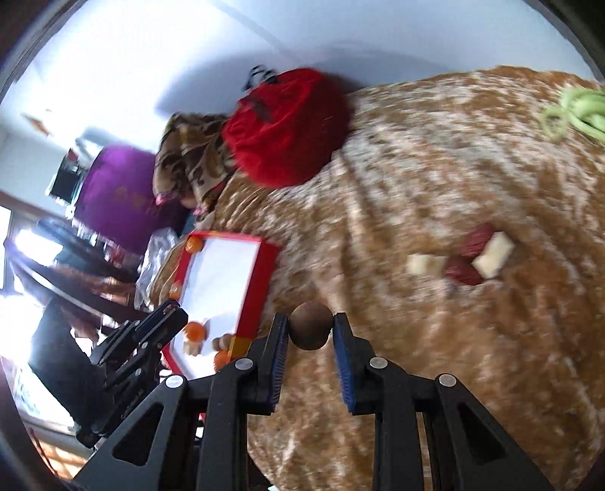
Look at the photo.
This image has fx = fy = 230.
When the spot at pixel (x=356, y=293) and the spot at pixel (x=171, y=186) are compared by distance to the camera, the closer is the spot at pixel (x=356, y=293).
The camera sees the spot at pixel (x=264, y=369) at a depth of 7.9cm.
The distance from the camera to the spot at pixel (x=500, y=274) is 12.0cm.
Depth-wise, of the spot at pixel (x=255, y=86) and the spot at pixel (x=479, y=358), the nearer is the spot at pixel (x=479, y=358).
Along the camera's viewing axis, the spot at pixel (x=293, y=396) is 19.9cm out.
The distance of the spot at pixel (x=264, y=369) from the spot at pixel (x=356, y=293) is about 12.8cm.
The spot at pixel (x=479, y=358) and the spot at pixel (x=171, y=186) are 49.7cm apart.
